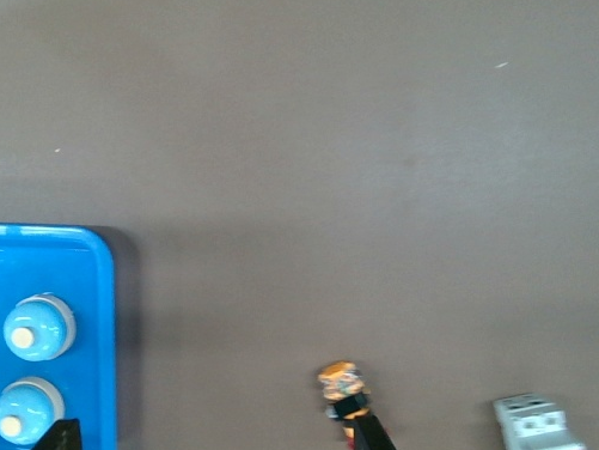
1. How far to go forward till I'm level with the tray near (x=103, y=328)?
Approx. 0.260 m.
2. What horizontal-and-vertical displacement aligns the gripper with the white circuit breaker near (x=544, y=448)?
The move is 0.248 m right and 0.115 m down.
3. How far is the white circuit breaker near (x=544, y=448) in front of your fingers, counting only the gripper's forward direction?
Estimated 0.186 m.
